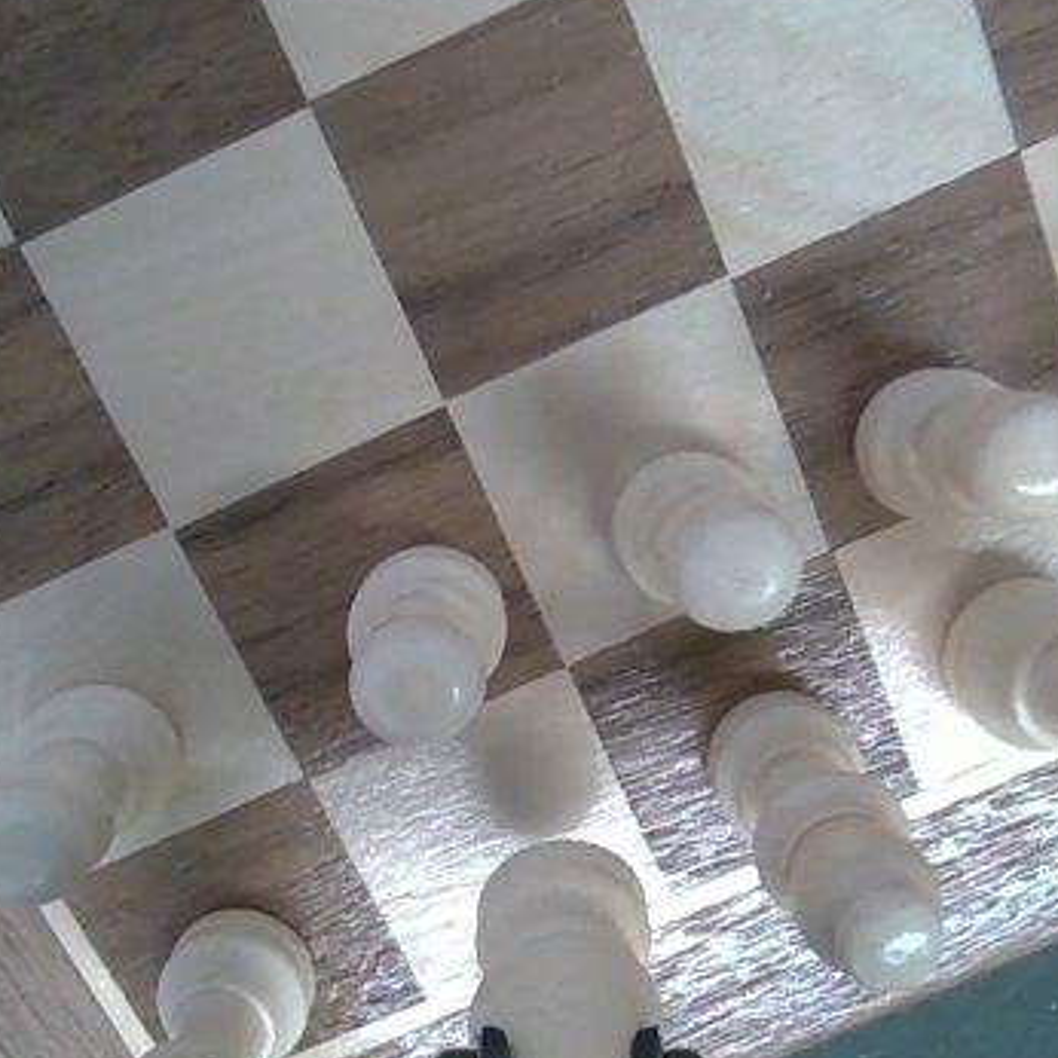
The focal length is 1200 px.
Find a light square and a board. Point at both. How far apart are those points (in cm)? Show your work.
Light square: pixel (227, 304), depth ≈ 11.5 cm
Board: pixel (56, 307), depth ≈ 11.4 cm
Difference in the image plane ≈ 1.6 cm
Depth difference = 11.5 − 11.4 = 0.1 cm
Straight-line distance = √(difference in the image plane² + depth difference²) = √(1.6² + 0.1²) = 1.6 cm
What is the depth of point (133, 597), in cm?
12.2
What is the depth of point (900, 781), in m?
0.134
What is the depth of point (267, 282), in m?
0.115
